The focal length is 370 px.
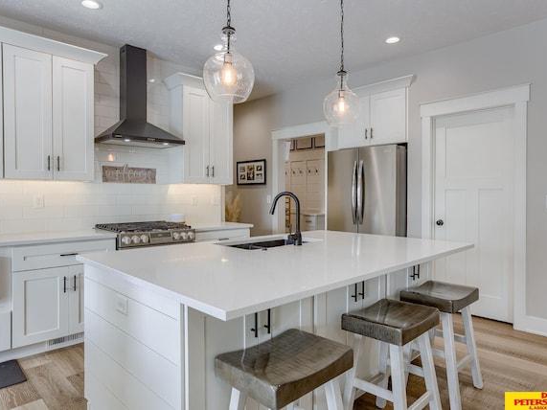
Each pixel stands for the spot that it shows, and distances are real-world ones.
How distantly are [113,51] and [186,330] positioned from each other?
3.41 meters

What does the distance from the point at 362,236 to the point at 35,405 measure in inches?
95.2

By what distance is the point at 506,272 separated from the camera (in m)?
3.55

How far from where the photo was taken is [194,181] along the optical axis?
4.05 metres

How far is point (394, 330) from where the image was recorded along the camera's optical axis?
63.1 inches

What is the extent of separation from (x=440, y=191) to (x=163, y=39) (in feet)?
10.4

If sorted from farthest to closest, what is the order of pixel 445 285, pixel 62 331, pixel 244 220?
pixel 244 220 > pixel 62 331 > pixel 445 285

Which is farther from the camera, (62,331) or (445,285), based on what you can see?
(62,331)

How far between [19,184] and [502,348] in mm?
4182

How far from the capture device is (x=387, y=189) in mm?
3939

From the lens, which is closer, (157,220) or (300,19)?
(300,19)

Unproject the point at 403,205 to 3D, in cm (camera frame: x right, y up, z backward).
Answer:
(141, -1, -405)

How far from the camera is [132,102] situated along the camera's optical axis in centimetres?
364

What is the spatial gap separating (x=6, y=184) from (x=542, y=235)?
458 centimetres

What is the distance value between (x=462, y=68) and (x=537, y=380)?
276cm

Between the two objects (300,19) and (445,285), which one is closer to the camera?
(445,285)

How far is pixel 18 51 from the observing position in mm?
2865

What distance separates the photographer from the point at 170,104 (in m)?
4.13

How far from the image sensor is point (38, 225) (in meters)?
3.25

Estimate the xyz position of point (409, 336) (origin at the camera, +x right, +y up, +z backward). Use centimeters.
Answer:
(59, -57, -162)

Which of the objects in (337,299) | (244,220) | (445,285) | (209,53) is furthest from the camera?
(244,220)

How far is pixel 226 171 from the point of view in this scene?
4.37m

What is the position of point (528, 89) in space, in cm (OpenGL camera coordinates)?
(222, 100, -327)
